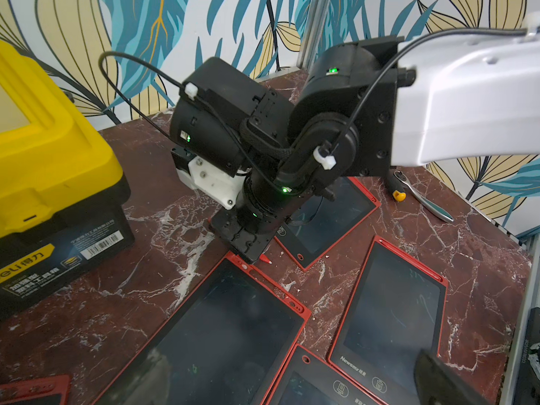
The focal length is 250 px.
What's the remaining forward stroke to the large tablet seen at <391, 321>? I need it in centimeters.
20.2 centimeters more.

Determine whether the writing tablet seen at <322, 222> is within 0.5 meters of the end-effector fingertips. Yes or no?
Yes

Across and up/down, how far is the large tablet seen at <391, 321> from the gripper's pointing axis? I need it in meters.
The gripper should go 0.149 meters right and 0.204 meters down.

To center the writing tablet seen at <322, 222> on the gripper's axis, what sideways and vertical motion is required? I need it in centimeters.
Shift 5.5 centimeters right and 11.0 centimeters down.

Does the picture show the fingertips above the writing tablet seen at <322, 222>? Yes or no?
No.

